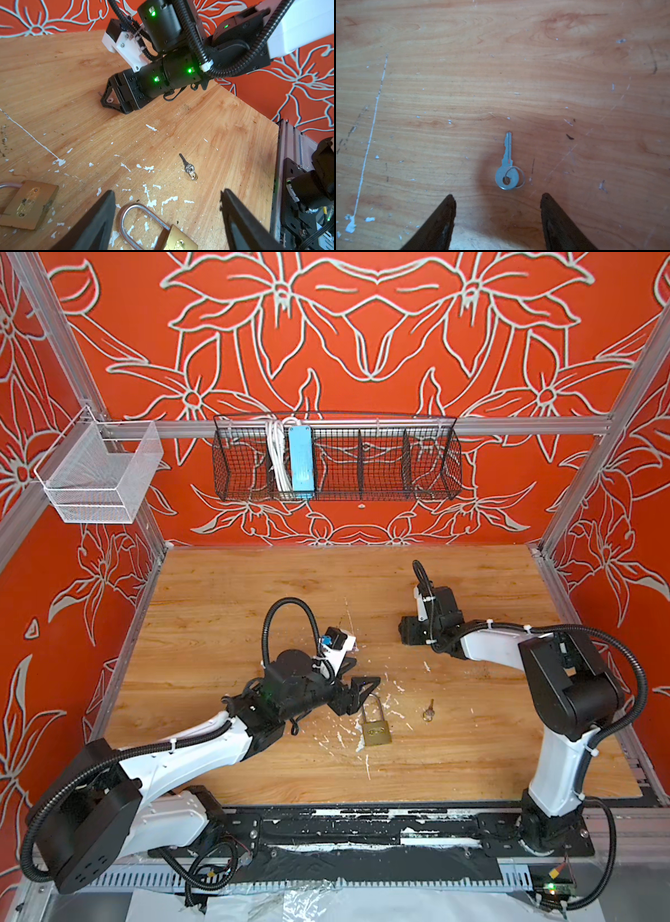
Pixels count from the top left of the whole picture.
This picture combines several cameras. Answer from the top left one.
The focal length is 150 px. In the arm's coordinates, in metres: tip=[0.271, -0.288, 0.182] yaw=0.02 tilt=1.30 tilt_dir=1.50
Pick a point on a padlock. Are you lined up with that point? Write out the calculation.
Padlock: pixel (158, 228)
Where the gripper would land if it went straight down: (129, 242)
Error right in the picture ≈ 0.040 m
Error up in the picture ≈ 0.019 m
Picture right, in the arm's axes = (cos(yaw), sin(yaw)) = (cos(0.02), sin(0.02)) = (1.000, 0.020)
Picture up, in the arm's axes = (-sin(yaw), cos(yaw)) = (-0.020, 1.000)
Move = error right × picture right + error up × picture up = 0.040 × (1.000, 0.020) + 0.019 × (-0.020, 1.000) = (0.040, 0.020) m
Target = tip + move = (0.271, -0.288) + (0.040, 0.020) = (0.311, -0.268) m
Length of the move = √(0.040² + 0.020²) = 0.045 m
Lined up (within 0.02 m)? 0.045 ≥ 0.02, so no
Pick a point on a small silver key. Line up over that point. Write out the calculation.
Small silver key: pixel (188, 168)
Where the gripper would land if it went straight down: (129, 242)
Error right in the picture ≈ 0.100 m
Error up in the picture ≈ 0.116 m
Picture right, in the arm's axes = (cos(yaw), sin(yaw)) = (cos(0.02), sin(0.02)) = (1.000, 0.020)
Picture up, in the arm's axes = (-sin(yaw), cos(yaw)) = (-0.020, 1.000)
Move = error right × picture right + error up × picture up = 0.100 × (1.000, 0.020) + 0.116 × (-0.020, 1.000) = (0.098, 0.118) m
Target = tip + move = (0.271, -0.288) + (0.098, 0.118) = (0.369, -0.170) m
Length of the move = √(0.098² + 0.118²) = 0.153 m
Lined up already (within 0.02 m)? 0.153 ≥ 0.02, so no
